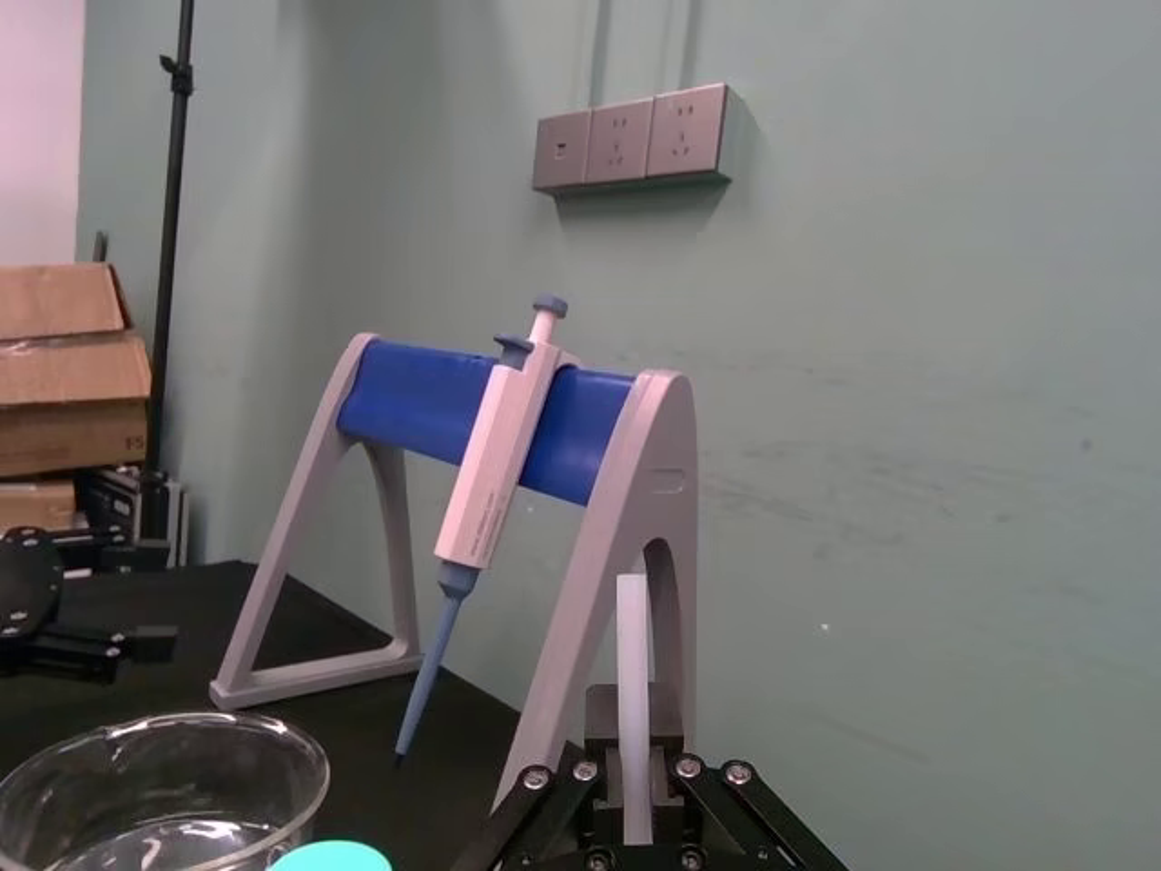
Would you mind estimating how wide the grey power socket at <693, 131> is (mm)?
The breadth of the grey power socket at <693, 131> is about 92 mm.

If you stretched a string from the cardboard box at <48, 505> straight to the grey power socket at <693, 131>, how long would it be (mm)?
Measured point to point, the cardboard box at <48, 505> and the grey power socket at <693, 131> are 1547 mm apart.

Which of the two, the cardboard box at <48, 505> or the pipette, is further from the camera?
Comparing the cardboard box at <48, 505> with the pipette, the object at greater depth is the cardboard box.

